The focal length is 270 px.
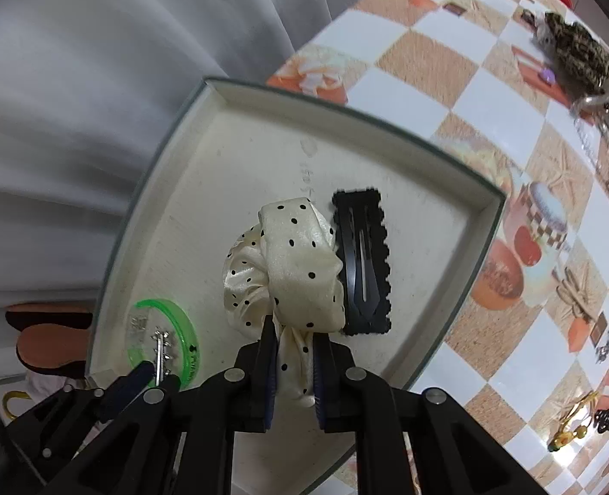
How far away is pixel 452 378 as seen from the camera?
0.134 meters

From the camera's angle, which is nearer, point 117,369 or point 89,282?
point 117,369

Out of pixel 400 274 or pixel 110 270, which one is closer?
pixel 400 274

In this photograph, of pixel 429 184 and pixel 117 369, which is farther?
pixel 117 369

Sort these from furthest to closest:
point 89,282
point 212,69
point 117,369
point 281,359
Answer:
1. point 89,282
2. point 212,69
3. point 117,369
4. point 281,359

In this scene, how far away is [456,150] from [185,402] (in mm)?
192

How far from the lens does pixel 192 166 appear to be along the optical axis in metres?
0.189

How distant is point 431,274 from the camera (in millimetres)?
141

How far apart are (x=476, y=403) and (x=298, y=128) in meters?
0.224

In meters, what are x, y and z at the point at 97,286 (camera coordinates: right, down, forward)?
(-0.472, 0.085, 0.463)

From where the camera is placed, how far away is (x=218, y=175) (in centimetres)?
18.1

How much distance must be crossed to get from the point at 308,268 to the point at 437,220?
0.092m

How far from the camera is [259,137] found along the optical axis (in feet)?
0.575

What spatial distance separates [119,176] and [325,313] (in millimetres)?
441

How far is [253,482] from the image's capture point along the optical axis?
152mm

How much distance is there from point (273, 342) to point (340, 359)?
0.027 meters

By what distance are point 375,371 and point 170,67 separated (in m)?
0.476

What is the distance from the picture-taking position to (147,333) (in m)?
0.187

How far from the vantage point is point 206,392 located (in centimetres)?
6.5

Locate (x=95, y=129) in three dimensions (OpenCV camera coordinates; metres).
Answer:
(-0.276, -0.162, 0.244)

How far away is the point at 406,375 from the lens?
0.382 feet

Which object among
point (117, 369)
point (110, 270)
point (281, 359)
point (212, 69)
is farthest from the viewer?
point (212, 69)

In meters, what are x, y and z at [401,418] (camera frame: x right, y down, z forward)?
(0.030, 0.050, 0.063)
